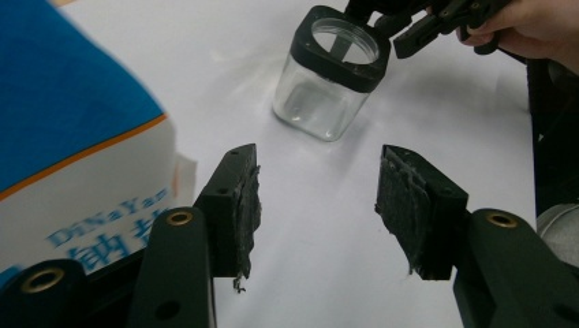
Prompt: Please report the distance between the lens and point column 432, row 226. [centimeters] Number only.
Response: 7.6

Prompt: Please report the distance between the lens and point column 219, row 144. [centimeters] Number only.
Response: 24.3

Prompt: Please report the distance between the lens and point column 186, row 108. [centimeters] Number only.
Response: 25.5

